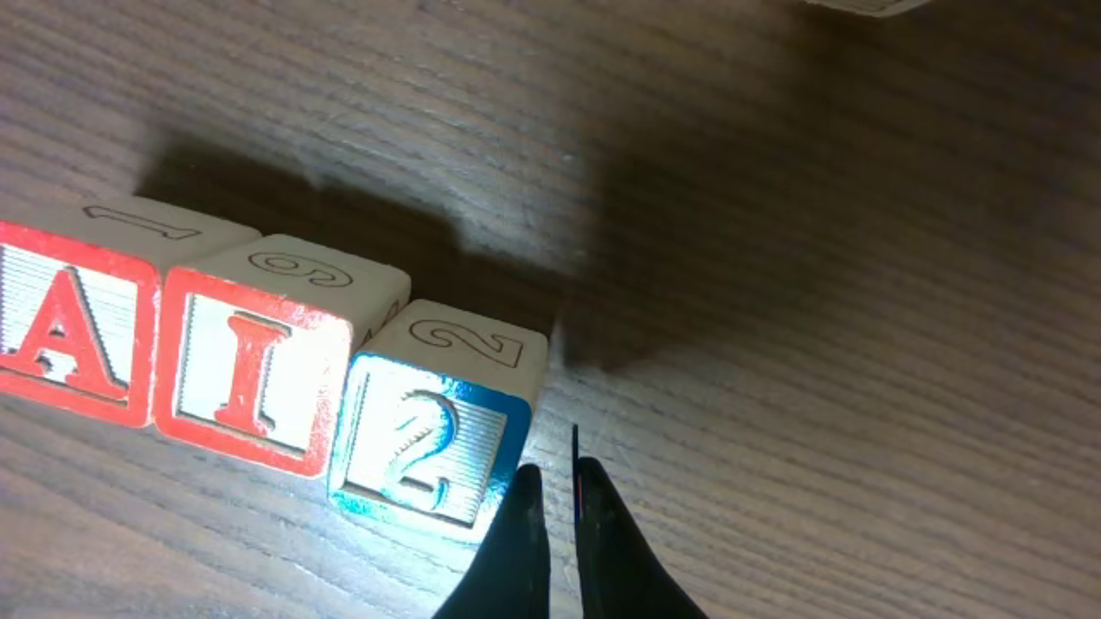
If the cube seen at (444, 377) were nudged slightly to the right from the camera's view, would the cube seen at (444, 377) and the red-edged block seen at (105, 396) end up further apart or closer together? Further apart.
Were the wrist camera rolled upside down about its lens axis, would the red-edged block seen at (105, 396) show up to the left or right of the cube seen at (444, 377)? Right.
